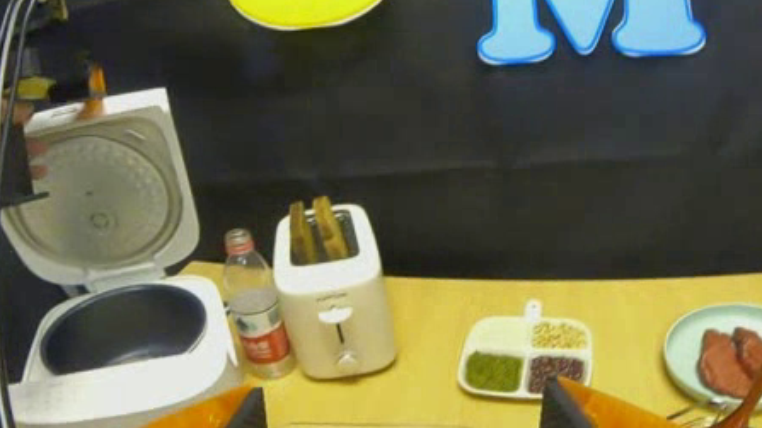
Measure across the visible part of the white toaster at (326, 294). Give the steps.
Actual size ≈ 12.2 cm
Edges: (280, 305), (384, 282)
Size in the image = √((384 − 280)² + (305 − 282)²) = 107 px
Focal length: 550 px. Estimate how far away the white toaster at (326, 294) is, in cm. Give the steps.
Distance = focal length × actual size / size in the image = 550 × 12.2 / 107 = 62.7 cm
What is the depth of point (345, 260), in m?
0.629
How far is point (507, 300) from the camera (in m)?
0.761
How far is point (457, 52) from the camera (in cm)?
80.3
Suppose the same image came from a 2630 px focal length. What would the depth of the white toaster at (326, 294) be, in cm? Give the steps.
Distance = focal length × actual size / size in the image = 2630 × 12.2 / 107 = 299.9 cm
